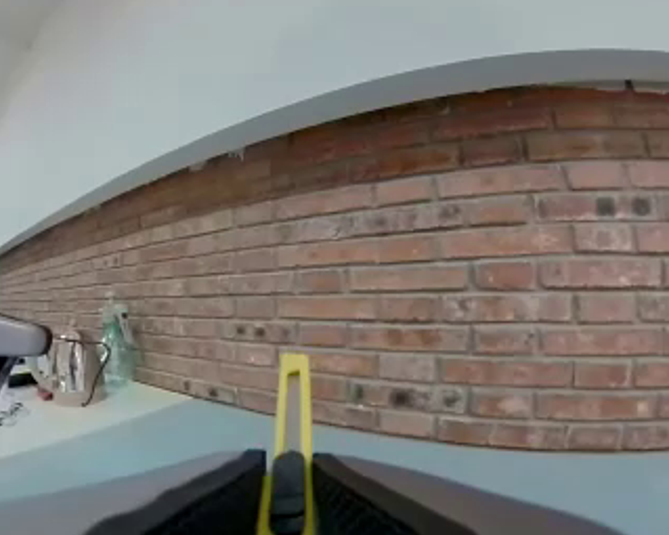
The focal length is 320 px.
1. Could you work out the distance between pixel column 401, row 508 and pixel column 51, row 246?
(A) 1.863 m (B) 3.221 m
A
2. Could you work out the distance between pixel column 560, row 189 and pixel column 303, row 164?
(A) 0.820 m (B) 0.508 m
B
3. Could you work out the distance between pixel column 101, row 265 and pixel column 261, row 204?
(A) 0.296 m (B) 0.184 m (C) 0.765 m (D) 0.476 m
C
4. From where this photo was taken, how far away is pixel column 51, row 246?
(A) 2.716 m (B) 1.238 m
B
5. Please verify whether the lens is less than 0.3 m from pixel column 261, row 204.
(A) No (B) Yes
A
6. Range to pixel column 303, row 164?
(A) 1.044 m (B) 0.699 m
B
